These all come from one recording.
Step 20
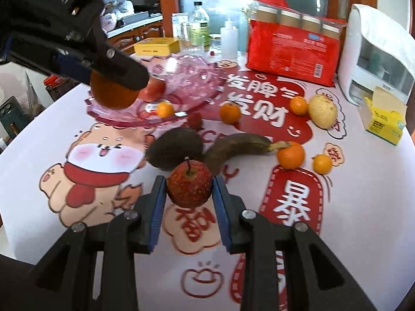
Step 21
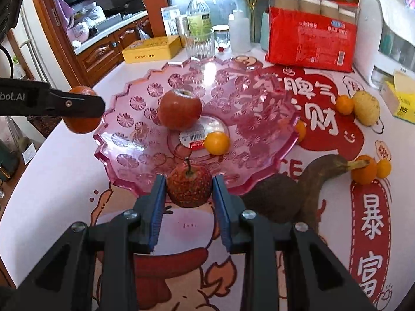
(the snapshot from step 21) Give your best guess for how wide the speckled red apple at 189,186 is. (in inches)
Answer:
1.2
